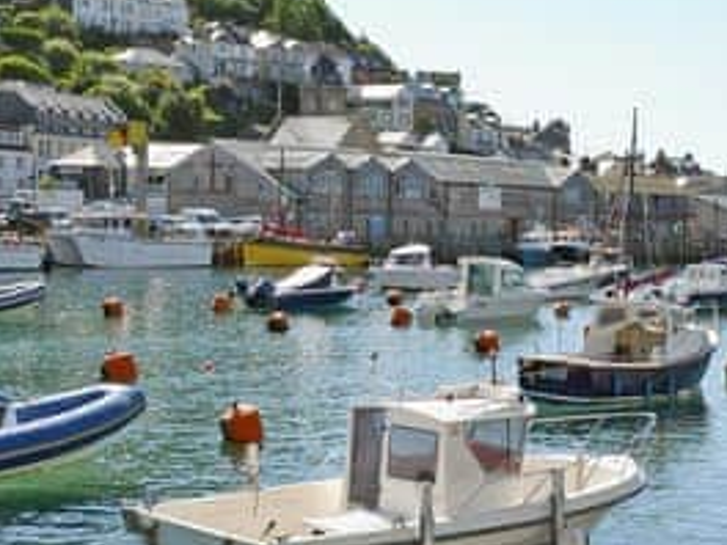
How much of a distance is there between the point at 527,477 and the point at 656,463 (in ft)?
41.0

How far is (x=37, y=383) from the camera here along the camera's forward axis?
1811 inches

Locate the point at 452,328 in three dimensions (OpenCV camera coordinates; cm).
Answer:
(419, 265, 7153)

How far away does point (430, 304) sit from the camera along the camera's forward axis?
73.9 meters

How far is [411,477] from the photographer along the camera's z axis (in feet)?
70.2

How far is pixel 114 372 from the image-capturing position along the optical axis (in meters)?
44.6

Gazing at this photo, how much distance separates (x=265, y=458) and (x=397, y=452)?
41.4 ft

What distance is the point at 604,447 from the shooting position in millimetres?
36524

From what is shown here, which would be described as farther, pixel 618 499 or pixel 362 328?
pixel 362 328

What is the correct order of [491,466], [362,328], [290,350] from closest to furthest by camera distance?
[491,466] < [290,350] < [362,328]

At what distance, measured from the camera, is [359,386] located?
155 feet

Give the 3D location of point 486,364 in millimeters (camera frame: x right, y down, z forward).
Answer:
(4480, 3381, 55824)

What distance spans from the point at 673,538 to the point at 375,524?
7.21 metres

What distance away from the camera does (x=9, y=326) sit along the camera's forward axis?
63.6m

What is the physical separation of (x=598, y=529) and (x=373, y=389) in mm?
20947

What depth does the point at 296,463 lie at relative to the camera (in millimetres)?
33037

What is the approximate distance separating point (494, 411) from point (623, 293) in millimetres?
34678

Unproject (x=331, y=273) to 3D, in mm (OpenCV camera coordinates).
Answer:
(-1576, 79, 78782)

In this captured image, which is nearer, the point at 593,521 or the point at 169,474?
the point at 593,521

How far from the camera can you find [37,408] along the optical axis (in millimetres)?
31486

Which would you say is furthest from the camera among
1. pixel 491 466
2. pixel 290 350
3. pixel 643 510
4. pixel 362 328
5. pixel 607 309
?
pixel 362 328

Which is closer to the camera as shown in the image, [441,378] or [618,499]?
[618,499]

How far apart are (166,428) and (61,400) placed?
636 centimetres
